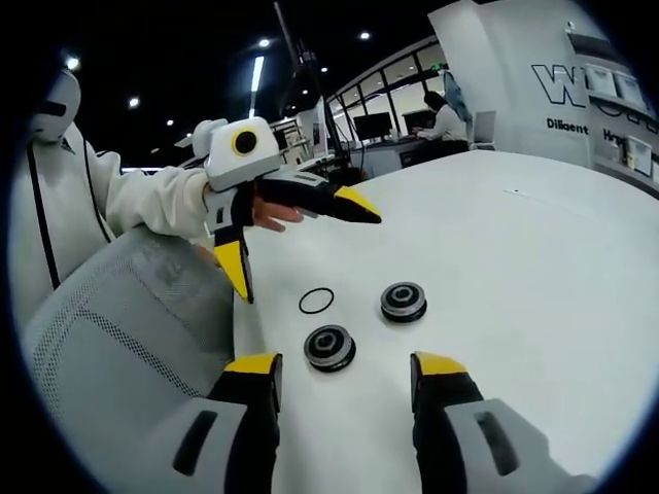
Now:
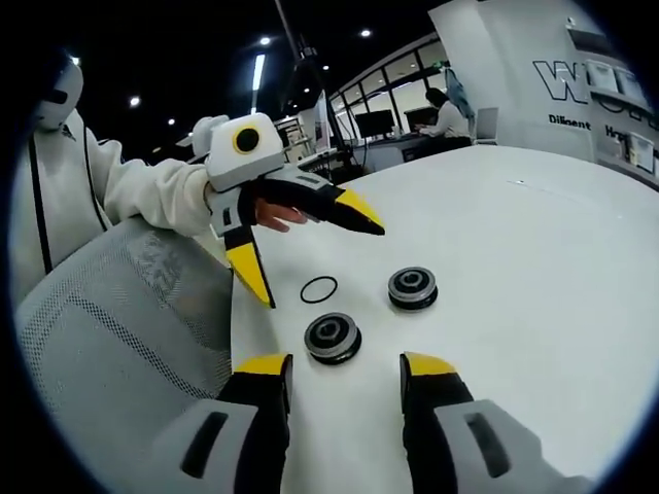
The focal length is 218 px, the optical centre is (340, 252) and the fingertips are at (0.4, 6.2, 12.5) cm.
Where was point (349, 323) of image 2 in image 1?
[344, 335]
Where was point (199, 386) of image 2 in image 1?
[199, 389]
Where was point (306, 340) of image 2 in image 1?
[305, 350]
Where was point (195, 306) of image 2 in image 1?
[196, 313]
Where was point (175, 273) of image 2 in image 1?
[177, 281]
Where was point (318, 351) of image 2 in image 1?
[317, 360]
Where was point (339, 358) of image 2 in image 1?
[336, 366]
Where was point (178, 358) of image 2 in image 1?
[180, 363]
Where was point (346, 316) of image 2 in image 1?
[341, 328]
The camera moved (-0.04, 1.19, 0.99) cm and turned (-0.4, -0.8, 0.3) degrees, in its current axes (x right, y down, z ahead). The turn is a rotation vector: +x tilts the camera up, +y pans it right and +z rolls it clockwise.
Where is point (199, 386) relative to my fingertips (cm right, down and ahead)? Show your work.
Same point in image 1: (199, 389)
Lens distortion: too large to triangulate
Depth ≈ 14.0 cm
Right of the camera ≈ -13.0 cm
Down from the camera ≈ 12.3 cm
Offset = (right, down, depth) − fingertips = (-13.0, 12.3, 14.0) − (0.4, 6.2, 12.5) = (-13.4, 6.1, 1.5) cm
Would closing now pinch that exact spot? no
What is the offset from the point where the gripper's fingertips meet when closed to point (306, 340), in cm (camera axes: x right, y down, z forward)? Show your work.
Same point in image 1: (305, 350)
Lens distortion: small
With the camera's turn undone = (305, 350) rotated by (0.4, 0.8, -0.3) degrees = (309, 348)
Parallax in y = 348 − 340 = 8 px, too small to triangulate
Depth ≈ 15.6 cm
Right of the camera ≈ -2.6 cm
Down from the camera ≈ 6.7 cm
Offset = (right, down, depth) − fingertips = (-2.6, 6.7, 15.6) − (0.4, 6.2, 12.5) = (-3.0, 0.5, 3.1) cm
Would closing now pinch that exact spot? no
